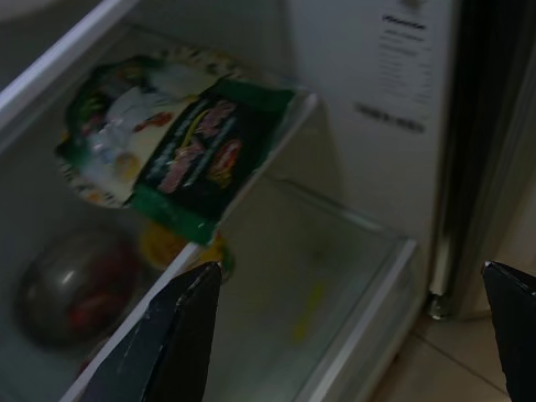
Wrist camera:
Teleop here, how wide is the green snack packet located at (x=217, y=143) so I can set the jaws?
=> Something like 0.094 m.
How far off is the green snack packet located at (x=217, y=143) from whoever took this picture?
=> 0.443 m, roughly.
